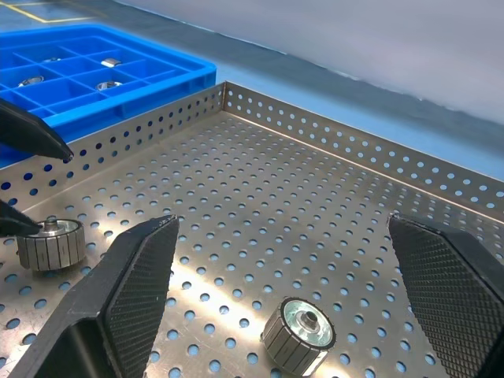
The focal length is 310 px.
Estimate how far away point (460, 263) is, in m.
0.069
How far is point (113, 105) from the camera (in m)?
0.301
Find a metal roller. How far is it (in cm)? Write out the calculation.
Pixel: (55, 248)
Edge pixels: (48, 219), (54, 270)
Size in the image = √((54 - 48)² + (270 - 219)²) = 51 px
Actual size ≈ 3.3 cm
Distance = focal length × actual size / size in the image = 310 × 3.3 / 51 = 20.1 cm
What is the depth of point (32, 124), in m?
0.213
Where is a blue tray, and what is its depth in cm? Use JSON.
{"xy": [158, 75], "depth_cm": 42.6}
